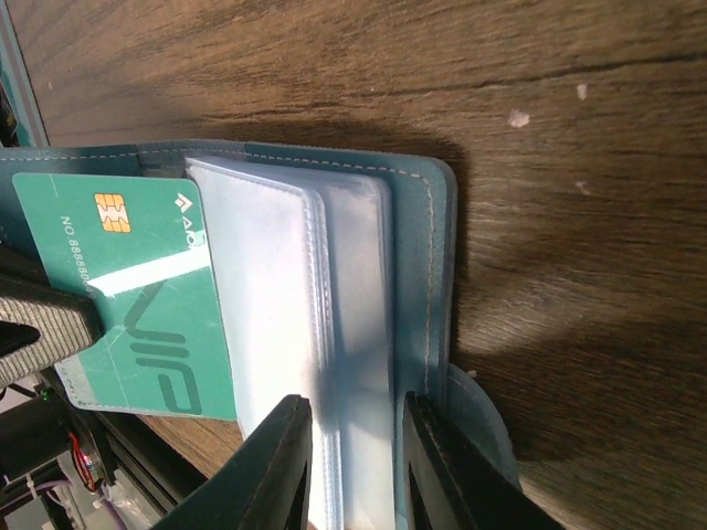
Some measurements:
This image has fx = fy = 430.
<question>How far is the spot at (238, 141) from me, looking through this camera?
A. 47.1 centimetres
B. 10.5 centimetres
C. 22.3 centimetres
D. 5.0 centimetres</question>
<answer>B</answer>
<question>Estimate the camera's range to the spot at (122, 72).
A. 26.2 centimetres
B. 14.4 centimetres</question>
<answer>B</answer>
<question>Estimate the camera's range to the spot at (28, 78).
A. 20.8 centimetres
B. 43.0 centimetres</question>
<answer>A</answer>
<question>Would you say the spot at (331, 454) is behind the spot at (703, 415), depth-wise, from the camera's view?
A. No
B. Yes</question>
<answer>B</answer>
<question>Give me the depth of the spot at (182, 146).
A. 11.0 centimetres
B. 20.6 centimetres
C. 38.5 centimetres</question>
<answer>A</answer>
<question>The spot at (315, 234) — depth?
A. 8.1 centimetres
B. 15.5 centimetres</question>
<answer>A</answer>
